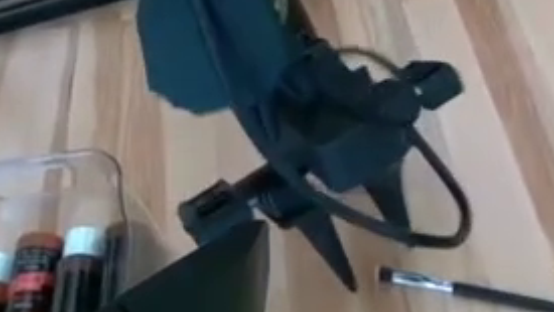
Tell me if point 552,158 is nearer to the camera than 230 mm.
No
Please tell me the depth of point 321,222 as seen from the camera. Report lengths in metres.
Close to 0.379 m.
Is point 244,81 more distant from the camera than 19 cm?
Yes
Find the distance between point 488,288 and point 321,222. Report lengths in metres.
It's about 0.121 m.
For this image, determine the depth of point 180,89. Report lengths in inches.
About 11.0 in.
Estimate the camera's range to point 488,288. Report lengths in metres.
It's 0.406 m away.
